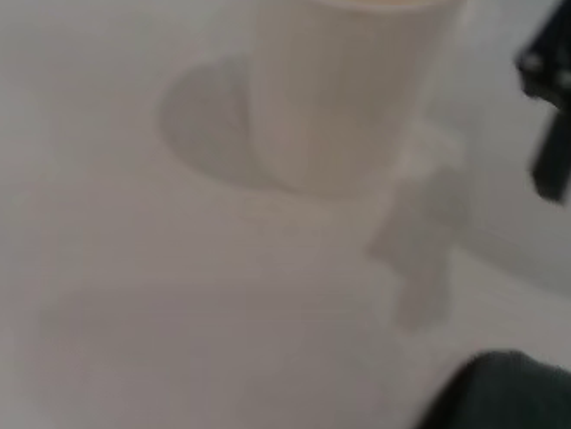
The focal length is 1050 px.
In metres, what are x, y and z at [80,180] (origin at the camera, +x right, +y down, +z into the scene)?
(-0.065, -0.011, 0.333)

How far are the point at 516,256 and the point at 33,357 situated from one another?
0.152 meters

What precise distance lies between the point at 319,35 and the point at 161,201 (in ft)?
0.254

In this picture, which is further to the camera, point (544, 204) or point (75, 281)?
point (544, 204)

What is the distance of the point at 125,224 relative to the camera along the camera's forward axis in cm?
32.2

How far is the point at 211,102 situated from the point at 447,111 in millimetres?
85

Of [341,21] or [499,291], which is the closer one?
[341,21]

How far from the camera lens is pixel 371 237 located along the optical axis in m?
0.332

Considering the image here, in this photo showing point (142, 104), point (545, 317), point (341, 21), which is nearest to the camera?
point (341, 21)

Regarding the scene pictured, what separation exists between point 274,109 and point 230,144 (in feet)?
0.109

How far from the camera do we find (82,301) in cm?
29.9

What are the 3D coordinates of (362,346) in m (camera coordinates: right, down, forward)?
(0.022, 0.038, 0.301)

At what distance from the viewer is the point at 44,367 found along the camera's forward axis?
281 mm

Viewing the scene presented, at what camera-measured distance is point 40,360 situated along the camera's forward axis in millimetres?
283

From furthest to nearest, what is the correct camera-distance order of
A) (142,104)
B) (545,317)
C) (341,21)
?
(142,104), (545,317), (341,21)

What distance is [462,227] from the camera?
341mm

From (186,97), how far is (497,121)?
0.111m

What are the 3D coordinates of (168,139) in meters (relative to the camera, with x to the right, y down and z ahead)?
(-0.039, -0.025, 0.352)

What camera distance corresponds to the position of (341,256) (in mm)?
325

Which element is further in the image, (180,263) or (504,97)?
(504,97)

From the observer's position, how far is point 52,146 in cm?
34.2

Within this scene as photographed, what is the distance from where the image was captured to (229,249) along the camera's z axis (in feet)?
1.051
